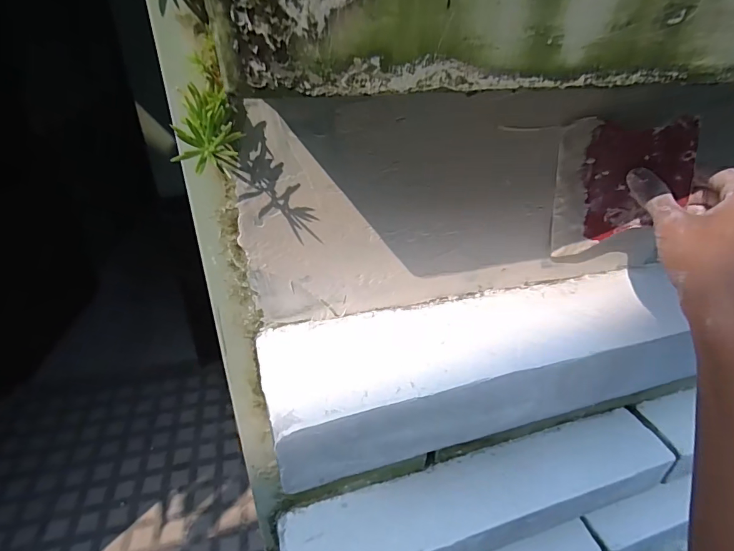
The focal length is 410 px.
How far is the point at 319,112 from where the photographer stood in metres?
0.252

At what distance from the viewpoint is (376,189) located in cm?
29.6

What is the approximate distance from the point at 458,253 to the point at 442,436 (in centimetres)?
15.0

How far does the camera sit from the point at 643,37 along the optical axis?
18.2 centimetres

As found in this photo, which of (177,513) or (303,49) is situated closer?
(303,49)

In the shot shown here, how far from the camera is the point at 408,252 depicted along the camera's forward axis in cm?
33.6

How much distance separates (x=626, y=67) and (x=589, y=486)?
1.751 feet

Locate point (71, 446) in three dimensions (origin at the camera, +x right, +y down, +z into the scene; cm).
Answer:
(-125.5, 72.7, 177.3)

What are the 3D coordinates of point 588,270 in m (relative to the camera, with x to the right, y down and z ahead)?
(0.227, -0.006, 0.420)

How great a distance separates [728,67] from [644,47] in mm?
60

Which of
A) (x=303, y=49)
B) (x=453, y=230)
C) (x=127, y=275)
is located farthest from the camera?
(x=127, y=275)

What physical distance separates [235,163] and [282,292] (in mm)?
108

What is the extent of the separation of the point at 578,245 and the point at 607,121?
11.1cm

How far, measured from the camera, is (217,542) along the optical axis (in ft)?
4.792

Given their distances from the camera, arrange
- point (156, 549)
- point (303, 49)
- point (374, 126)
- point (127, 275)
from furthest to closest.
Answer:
1. point (127, 275)
2. point (156, 549)
3. point (374, 126)
4. point (303, 49)

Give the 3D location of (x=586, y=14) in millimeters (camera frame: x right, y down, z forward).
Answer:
(91, -108, 168)

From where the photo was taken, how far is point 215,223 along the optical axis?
0.275m

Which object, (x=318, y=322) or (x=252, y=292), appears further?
(x=318, y=322)

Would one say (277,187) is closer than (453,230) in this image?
Yes

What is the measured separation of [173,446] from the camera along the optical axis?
1794 millimetres

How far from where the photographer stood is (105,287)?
6.471 ft

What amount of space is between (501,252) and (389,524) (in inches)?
13.75

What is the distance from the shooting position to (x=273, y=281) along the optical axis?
312 millimetres
